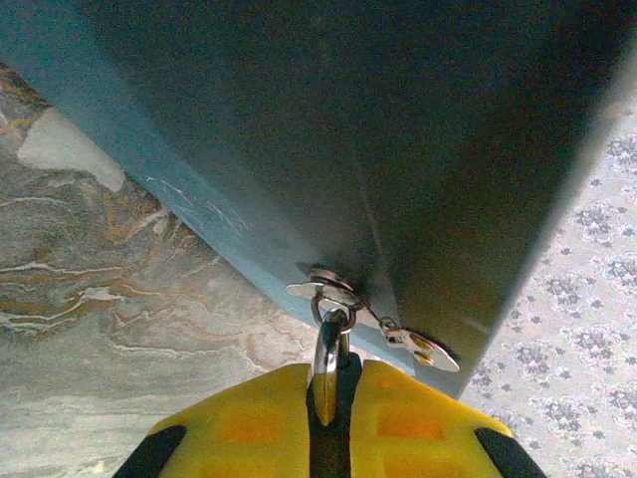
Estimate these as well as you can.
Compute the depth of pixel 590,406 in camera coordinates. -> about 53.0 cm
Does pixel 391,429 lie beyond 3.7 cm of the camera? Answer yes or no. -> yes
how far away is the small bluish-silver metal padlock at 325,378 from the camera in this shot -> about 7.3 cm
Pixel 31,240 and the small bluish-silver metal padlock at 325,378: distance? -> about 6.5 cm
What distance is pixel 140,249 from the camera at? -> about 10.2 cm
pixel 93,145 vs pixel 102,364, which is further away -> pixel 102,364
